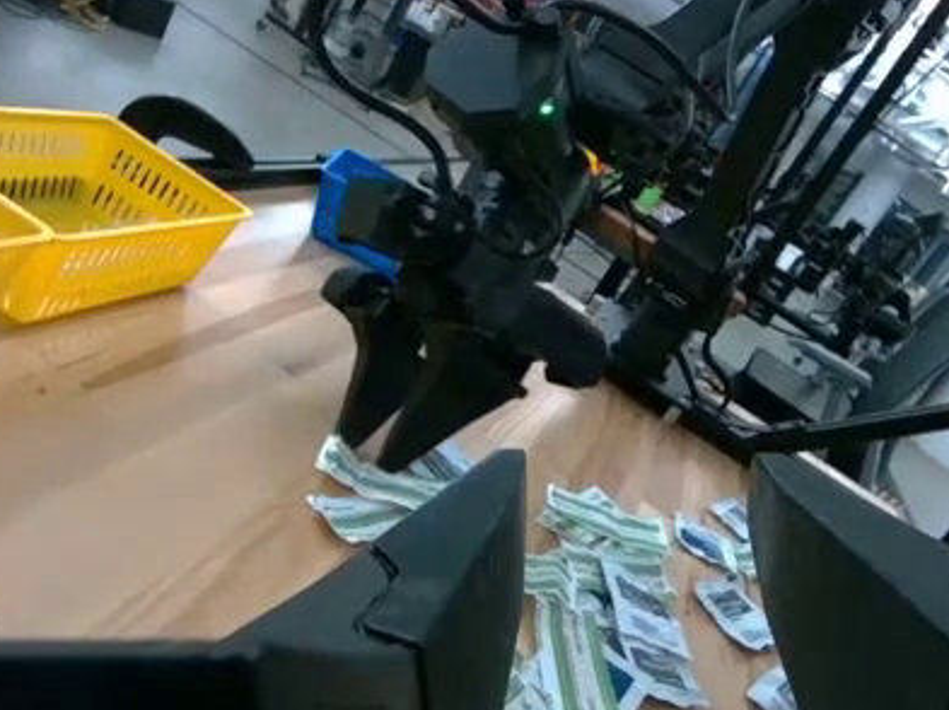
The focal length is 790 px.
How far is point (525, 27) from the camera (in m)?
0.369
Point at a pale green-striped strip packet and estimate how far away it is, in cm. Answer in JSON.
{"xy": [575, 674], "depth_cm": 35.9}
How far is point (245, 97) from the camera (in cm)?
369.7
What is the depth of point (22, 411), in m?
0.317
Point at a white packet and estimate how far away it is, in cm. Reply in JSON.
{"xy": [737, 614], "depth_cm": 49.6}
